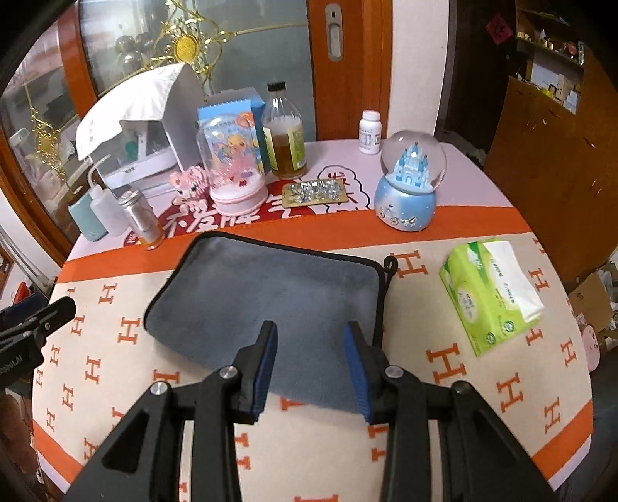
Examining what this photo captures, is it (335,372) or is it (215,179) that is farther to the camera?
(215,179)

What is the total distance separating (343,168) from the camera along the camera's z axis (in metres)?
0.475

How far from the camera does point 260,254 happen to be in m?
0.332

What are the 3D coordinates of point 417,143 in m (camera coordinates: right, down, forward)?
(0.149, -0.170, 0.272)

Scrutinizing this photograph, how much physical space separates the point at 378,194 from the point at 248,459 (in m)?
0.395

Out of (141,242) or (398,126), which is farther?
(398,126)

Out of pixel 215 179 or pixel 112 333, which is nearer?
pixel 112 333

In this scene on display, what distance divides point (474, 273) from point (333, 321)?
0.584ft

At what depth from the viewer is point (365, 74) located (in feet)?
1.405

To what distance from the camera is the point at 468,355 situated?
232mm

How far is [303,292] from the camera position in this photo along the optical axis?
0.292 m

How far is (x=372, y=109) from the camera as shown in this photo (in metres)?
0.503

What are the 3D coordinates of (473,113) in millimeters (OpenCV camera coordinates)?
(1934, -1798, 1847)

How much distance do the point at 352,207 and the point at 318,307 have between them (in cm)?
20.4

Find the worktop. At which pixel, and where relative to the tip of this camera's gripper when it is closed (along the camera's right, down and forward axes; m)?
(444, 367), offset (0.159, 0.085, 0.100)

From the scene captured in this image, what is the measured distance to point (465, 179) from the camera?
44.6cm

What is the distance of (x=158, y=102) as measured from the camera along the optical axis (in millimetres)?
294

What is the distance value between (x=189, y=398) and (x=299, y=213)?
0.359 m
